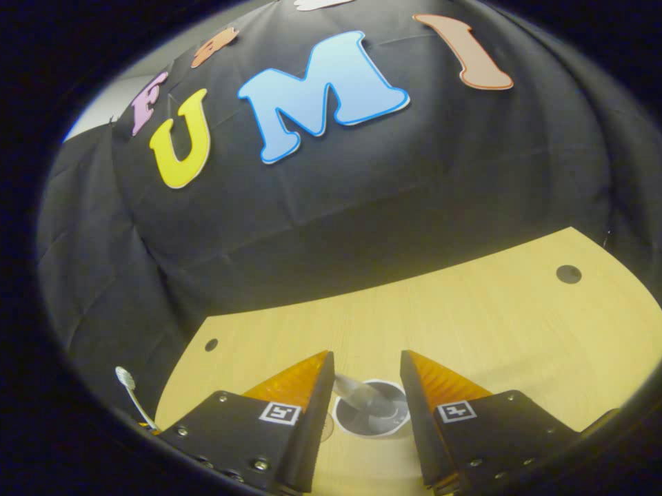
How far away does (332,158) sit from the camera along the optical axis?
1.370 feet

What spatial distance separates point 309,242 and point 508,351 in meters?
0.454

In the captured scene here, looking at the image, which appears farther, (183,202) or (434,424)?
(183,202)

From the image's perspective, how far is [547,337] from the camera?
0.179m

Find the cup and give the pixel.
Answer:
[372,410]

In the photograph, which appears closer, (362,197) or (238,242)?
(362,197)

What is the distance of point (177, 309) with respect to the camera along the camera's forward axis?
69.1 cm

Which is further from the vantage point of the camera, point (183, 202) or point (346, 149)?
point (183, 202)

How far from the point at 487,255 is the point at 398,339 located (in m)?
0.285

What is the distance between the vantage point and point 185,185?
1.784 feet

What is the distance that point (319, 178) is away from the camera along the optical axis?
1.458 feet

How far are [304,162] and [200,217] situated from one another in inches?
14.33

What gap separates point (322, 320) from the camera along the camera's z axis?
1.372 ft

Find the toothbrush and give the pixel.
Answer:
(129, 386)

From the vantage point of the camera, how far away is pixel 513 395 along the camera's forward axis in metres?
0.051

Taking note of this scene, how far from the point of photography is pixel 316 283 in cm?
55.9

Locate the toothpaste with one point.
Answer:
(355,389)

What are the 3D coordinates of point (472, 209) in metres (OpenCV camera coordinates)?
(0.283, -0.097, 0.393)

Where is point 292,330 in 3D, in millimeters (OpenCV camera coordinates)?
(-79, 180, 416)

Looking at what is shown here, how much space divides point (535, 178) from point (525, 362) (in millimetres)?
422
